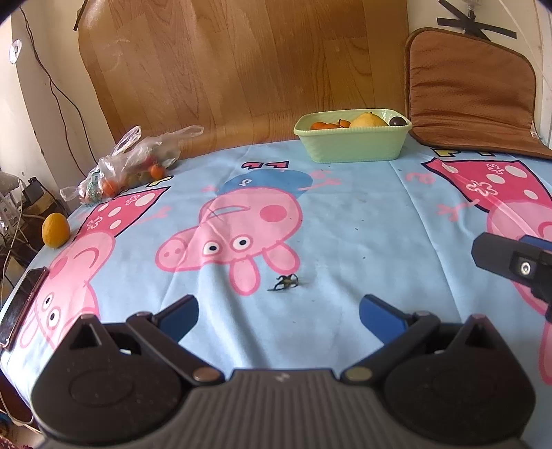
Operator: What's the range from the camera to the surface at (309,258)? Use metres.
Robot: Around 0.208 metres.
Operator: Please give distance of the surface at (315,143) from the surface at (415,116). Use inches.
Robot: Around 10.7 inches.
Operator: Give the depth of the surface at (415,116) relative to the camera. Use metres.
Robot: Around 0.426 metres.
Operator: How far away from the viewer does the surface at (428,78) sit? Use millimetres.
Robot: Around 370 millimetres.
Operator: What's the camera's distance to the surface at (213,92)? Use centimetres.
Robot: Around 47.1 centimetres.
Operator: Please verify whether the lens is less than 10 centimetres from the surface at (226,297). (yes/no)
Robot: No.
